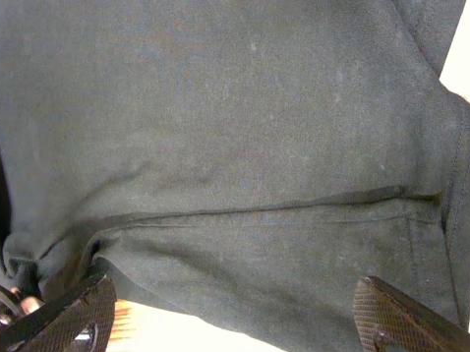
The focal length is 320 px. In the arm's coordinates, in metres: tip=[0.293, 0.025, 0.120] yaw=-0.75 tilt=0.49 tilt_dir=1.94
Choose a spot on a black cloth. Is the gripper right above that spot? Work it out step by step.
Black cloth: at (227, 150)
Going straight down, the gripper lands at: (320, 189)
Gap right in the picture ~ -0.069 m
Gap up in the picture ~ 0.022 m
Picture right, in the arm's axes = (cos(yaw), sin(yaw)) = (cos(-0.75), sin(-0.75)) = (0.732, -0.682)
Picture up, in the arm's axes = (-sin(yaw), cos(yaw)) = (0.682, 0.732)
Move = gap right * picture right + gap up * picture up = -0.069 * (0.732, -0.682) + 0.022 * (0.682, 0.732) = (-0.036, 0.063) m
Goal = tip + move = (0.293, 0.025) + (-0.036, 0.063) = (0.257, 0.088) m
Distance to move = sqrt((-0.036)**2 + 0.063**2) = 0.073 m
Lined up (within 0.02 m)? 0.073 >= 0.02, so no
